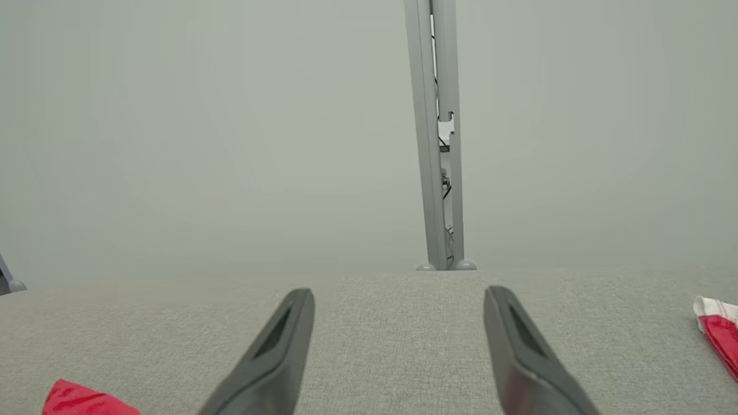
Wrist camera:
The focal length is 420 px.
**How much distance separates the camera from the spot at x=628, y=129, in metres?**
0.633 metres

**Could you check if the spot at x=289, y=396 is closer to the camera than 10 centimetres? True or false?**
true

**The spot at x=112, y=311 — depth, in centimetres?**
46.9 centimetres

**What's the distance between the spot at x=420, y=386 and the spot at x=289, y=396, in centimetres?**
21.9 centimetres

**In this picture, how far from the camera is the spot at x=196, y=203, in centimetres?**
83.5 centimetres

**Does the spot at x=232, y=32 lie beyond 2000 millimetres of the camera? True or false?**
false

